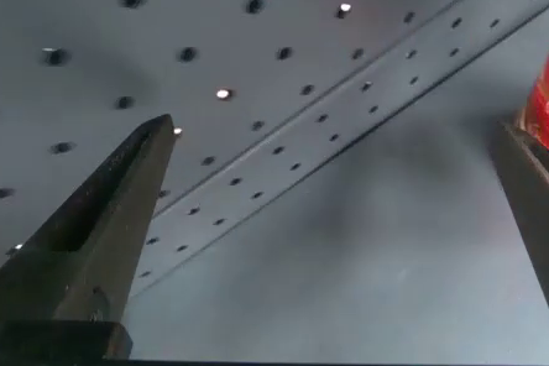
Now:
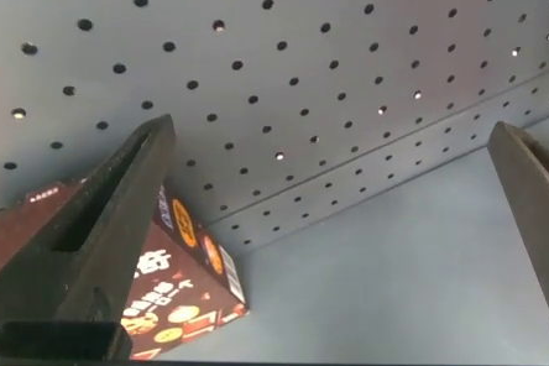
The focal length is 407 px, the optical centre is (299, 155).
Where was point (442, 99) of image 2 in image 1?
[338, 48]
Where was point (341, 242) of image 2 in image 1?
[242, 276]
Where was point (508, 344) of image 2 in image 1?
out of view
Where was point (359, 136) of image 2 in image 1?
[206, 143]
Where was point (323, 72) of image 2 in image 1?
[38, 78]
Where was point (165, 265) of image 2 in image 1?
out of view
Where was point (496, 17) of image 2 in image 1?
out of view
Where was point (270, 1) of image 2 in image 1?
out of view
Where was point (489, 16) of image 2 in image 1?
out of view
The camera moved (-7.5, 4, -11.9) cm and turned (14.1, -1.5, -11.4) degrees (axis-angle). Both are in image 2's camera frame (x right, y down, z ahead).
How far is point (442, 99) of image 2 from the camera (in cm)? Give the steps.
In image 1: (338, 48)
Lens distortion: small
Corrected for the turn = (338, 48) rotated by (-14.1, 1.5, 11.4) degrees = (357, 160)
Disparity in x = 357 − 442 = -85 px
Pixels from centre = 357 − 299 = 58 px
Depth = (focal length × move right − pixels from centre × move ahead) ÷ disparity = (407 × (-7.5) − 58 × (-11.9)) ÷ (-85) = (-3052.5 − (-690.2)) ÷ (-85) = -2362.3 ÷ (-85) = 27.8 cm
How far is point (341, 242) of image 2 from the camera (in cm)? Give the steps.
In image 1: (242, 276)
Lens distortion: small
Corrected for the turn = (242, 276) rotated by (-14.1, 1.5, 11.4) degrees = (211, 380)
Disparity in y = 380 − 242 = 138 px
Pixels from centre = 380 − 155 = 225 px
Depth = (focal length × move down − pixels from centre × move ahead) ÷ disparity = (407 × 4 − 225 × (-11.9)) ÷ 138 = (1628 − (-2677.5)) ÷ 138 = 4305.5 ÷ 138 = 31.2 cm
